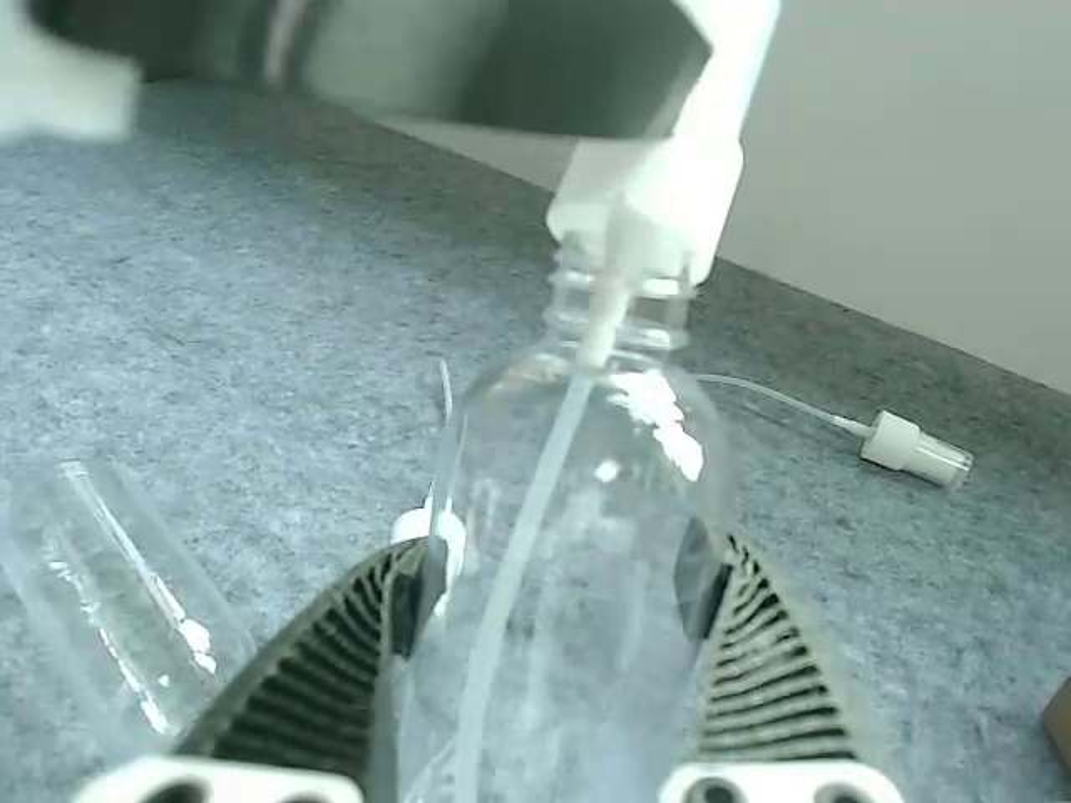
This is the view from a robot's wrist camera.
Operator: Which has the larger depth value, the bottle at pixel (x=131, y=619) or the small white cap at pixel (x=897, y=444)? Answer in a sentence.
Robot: Of the bottle at pixel (x=131, y=619) and the small white cap at pixel (x=897, y=444), the more distant from the viewpoint is the small white cap.
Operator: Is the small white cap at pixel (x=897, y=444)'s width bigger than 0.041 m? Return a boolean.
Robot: False
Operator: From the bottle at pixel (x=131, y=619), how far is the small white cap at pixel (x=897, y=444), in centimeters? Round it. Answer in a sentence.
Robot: Between the bottle at pixel (x=131, y=619) and the small white cap at pixel (x=897, y=444), the distance is 30 cm.
